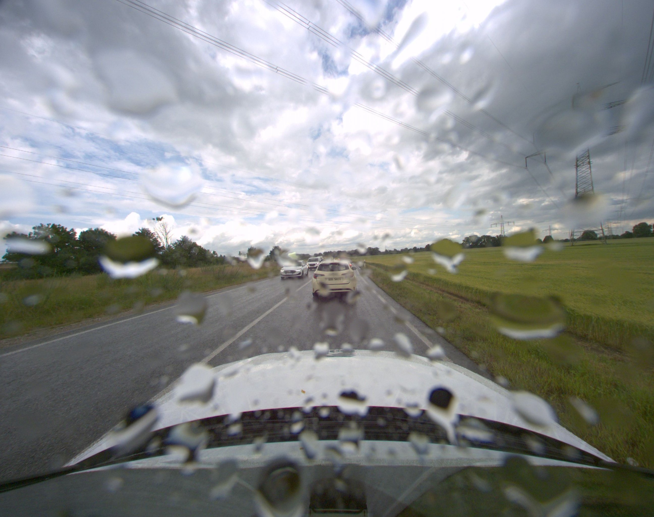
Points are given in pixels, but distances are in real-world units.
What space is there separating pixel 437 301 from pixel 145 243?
90.2 m

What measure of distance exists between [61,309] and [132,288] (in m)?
5.68

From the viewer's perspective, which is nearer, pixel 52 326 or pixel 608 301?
pixel 52 326

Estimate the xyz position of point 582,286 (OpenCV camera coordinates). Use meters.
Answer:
(11.12, 1.31, 10.86)

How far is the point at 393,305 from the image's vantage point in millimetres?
7605

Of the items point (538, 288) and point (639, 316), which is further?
point (538, 288)

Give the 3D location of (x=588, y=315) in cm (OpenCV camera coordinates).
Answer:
(636, 143, 605)

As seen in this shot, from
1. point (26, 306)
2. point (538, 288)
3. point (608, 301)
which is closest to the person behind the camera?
point (608, 301)

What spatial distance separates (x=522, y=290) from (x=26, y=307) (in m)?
19.1

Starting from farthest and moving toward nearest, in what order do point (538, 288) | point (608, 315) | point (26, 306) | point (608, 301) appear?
1. point (538, 288)
2. point (26, 306)
3. point (608, 301)
4. point (608, 315)

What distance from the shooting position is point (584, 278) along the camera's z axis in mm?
13636

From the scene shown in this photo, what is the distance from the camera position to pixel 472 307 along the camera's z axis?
8.32 m

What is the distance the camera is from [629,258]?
89.8 ft

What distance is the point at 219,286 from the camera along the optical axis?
15.8 metres

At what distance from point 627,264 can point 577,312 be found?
77.9ft

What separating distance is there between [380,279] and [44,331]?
1353 centimetres

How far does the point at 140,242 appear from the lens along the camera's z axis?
7441cm

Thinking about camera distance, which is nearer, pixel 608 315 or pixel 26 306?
pixel 608 315

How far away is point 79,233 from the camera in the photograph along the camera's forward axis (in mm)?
56736

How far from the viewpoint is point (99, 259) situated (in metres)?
53.1

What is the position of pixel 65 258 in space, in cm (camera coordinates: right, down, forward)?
(-5432, 27, 5002)

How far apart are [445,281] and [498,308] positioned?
4.92m

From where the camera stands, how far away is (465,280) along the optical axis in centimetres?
1421
